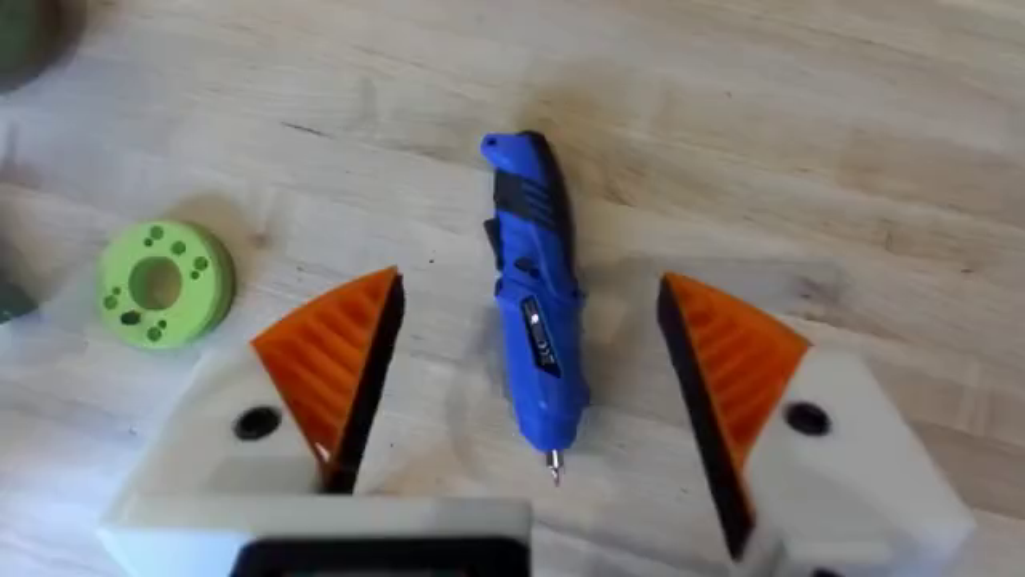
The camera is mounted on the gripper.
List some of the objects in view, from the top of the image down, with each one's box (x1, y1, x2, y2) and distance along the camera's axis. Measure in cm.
1. blue electric screwdriver: [480, 131, 589, 486], 36.0 cm
2. green plastic ring: [98, 220, 235, 349], 41.4 cm

